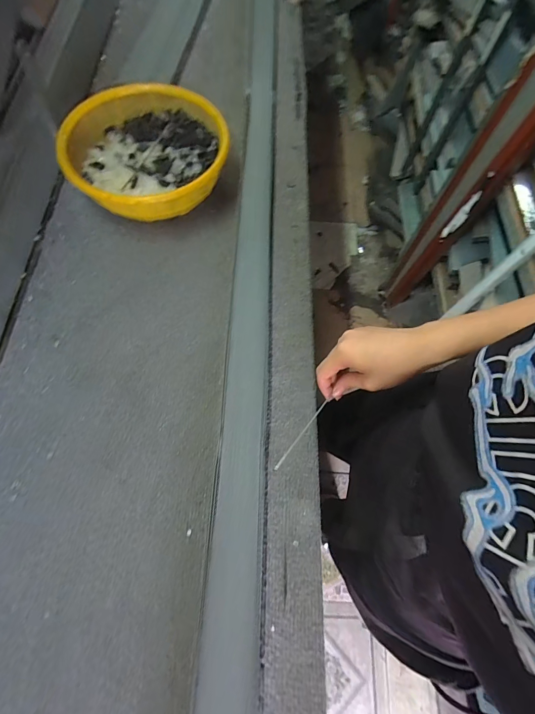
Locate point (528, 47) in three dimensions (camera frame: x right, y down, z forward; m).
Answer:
(0.560, -0.662, 0.737)

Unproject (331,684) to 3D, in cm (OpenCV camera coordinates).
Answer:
(21.4, 108.9, 114.5)

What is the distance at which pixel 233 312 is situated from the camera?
474 millimetres

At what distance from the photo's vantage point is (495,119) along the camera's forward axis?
0.80 meters

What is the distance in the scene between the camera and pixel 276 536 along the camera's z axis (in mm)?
376

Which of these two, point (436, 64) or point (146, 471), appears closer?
point (146, 471)

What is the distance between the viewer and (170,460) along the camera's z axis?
1.306 feet

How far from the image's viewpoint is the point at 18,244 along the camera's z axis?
1.645 ft

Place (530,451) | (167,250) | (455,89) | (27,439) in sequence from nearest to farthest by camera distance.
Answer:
1. (530,451)
2. (27,439)
3. (167,250)
4. (455,89)

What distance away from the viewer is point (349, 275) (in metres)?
1.80

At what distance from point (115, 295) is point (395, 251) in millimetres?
1428

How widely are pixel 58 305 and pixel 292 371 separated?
33.5 cm

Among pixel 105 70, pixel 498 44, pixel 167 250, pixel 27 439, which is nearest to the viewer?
pixel 27 439

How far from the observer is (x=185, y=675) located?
33.2 cm

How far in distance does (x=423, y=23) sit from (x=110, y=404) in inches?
74.41

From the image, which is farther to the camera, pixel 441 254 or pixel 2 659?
pixel 441 254

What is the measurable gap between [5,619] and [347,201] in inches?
85.82

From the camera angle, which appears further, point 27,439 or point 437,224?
point 437,224

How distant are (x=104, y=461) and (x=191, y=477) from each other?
10.1cm

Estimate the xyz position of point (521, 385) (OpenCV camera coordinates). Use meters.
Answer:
(0.155, 0.017, 0.209)

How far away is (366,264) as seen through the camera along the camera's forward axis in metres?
1.82

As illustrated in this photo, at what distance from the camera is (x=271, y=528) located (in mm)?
379

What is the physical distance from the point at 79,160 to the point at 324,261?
1418 millimetres
